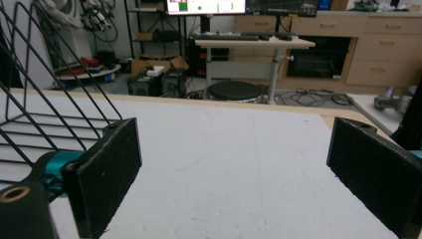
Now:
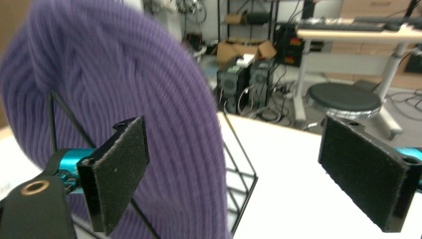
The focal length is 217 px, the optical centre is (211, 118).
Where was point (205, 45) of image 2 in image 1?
[119, 63]
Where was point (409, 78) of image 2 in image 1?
[291, 80]
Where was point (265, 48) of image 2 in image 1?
[177, 61]
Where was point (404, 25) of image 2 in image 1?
[273, 36]
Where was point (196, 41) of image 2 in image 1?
[108, 59]
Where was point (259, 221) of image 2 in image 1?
hidden
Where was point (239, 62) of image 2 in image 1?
[149, 71]
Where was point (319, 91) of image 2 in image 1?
[217, 88]
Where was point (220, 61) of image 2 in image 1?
[134, 76]
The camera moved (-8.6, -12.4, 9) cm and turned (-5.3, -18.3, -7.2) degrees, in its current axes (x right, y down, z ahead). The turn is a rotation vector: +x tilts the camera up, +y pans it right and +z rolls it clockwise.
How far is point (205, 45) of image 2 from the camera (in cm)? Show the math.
Same point in image 1: (119, 63)
Lens distortion: small
Without the rotation = (119, 63) rotated by (5.3, 18.3, 7.2) degrees = (200, 39)
Shift in y = 39 - 45 = -6 px, too small to triangulate
Depth ~ 312.5 cm
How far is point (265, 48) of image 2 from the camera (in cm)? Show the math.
Same point in image 1: (177, 61)
Lens distortion: small
Without the rotation = (177, 61) rotated by (5.3, 18.3, 7.2) degrees = (256, 39)
Shift in x = 256 - 265 = -9 px, too small to triangulate
Depth ~ 250.3 cm
